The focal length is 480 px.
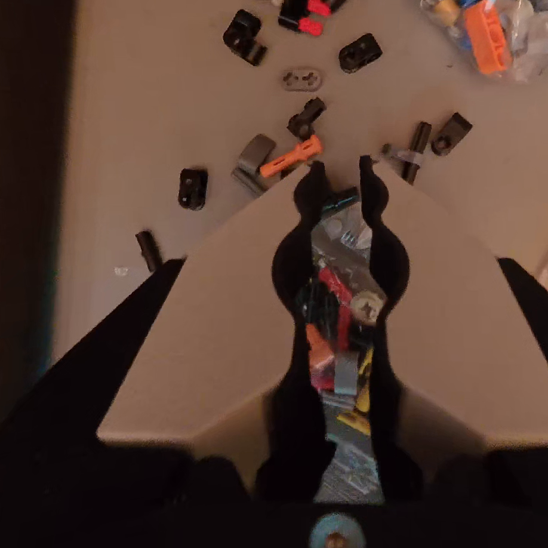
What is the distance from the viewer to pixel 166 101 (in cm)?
18.9

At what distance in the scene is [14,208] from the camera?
19.1 cm

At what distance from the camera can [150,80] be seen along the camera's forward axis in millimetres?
190

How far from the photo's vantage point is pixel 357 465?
7.03 inches

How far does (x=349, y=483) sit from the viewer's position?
0.181 metres

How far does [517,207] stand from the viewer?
0.158 m

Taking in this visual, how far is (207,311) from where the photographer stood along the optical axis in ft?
0.282

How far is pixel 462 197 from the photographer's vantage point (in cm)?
16.2

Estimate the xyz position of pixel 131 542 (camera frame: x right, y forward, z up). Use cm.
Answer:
(-1.4, 5.6, -2.7)

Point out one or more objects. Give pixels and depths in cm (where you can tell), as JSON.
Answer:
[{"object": "orange pin", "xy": [291, 157]}, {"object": "grey table", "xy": [141, 11], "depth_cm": 18.8}, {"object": "flat grey link", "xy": [303, 78], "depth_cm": 17.0}]
